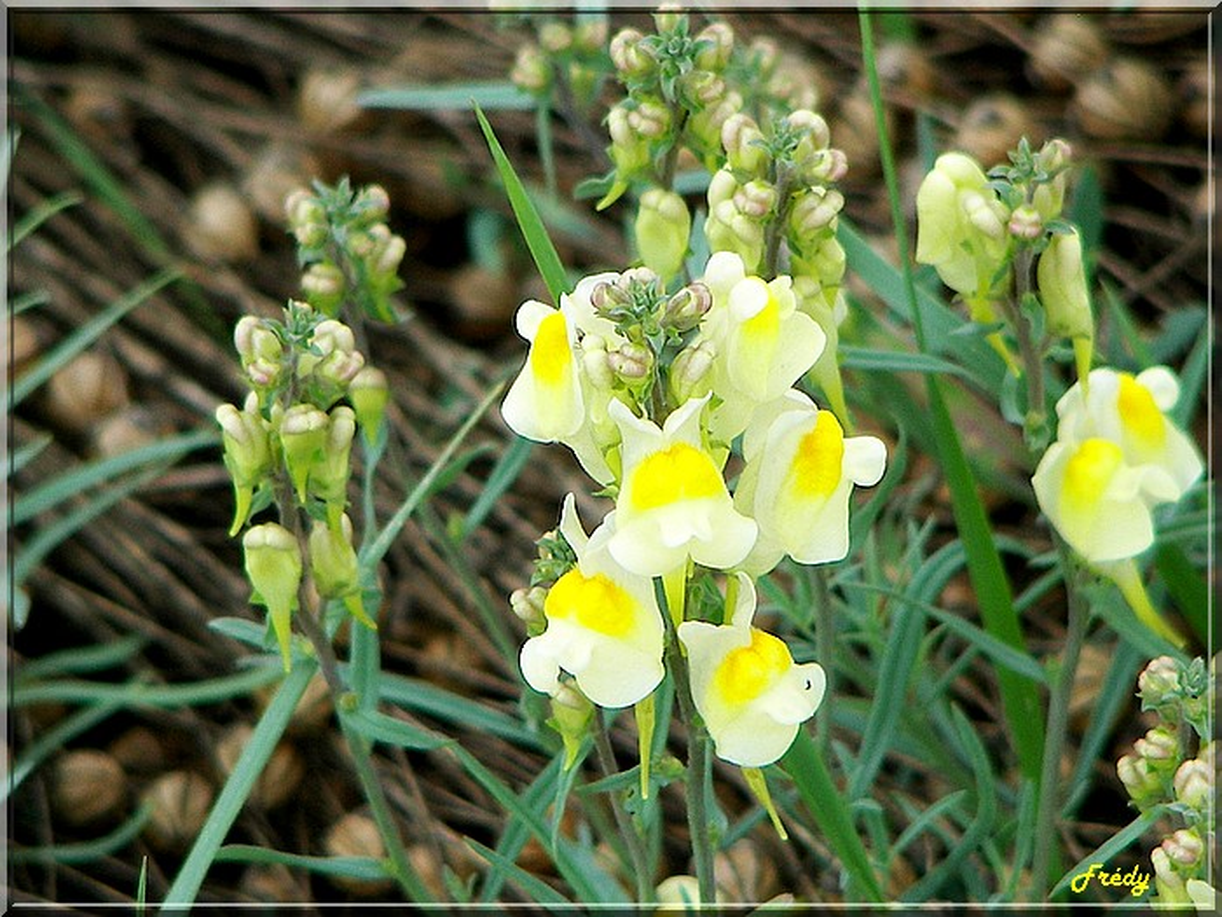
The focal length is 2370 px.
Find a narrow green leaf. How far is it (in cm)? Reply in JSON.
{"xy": [240, 785], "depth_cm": 21.9}
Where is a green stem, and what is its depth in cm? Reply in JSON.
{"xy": [1057, 727], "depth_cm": 22.7}
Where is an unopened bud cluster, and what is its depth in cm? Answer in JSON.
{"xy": [301, 456], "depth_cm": 21.2}
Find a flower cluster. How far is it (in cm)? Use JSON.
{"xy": [681, 496], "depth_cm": 18.6}
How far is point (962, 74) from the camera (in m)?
0.358
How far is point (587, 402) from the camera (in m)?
0.195
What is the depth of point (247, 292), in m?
0.348
